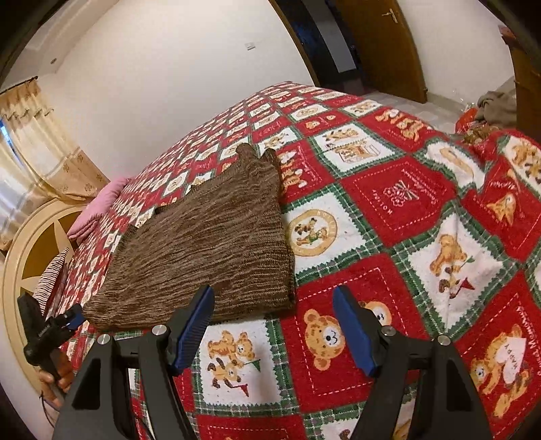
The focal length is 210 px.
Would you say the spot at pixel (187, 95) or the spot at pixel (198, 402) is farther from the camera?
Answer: the spot at pixel (187, 95)
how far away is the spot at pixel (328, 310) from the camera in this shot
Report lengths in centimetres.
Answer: 13.9 cm
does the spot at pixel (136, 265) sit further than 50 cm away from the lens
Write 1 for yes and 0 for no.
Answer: 0
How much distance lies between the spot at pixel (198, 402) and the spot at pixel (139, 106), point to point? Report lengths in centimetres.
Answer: 235.8 cm
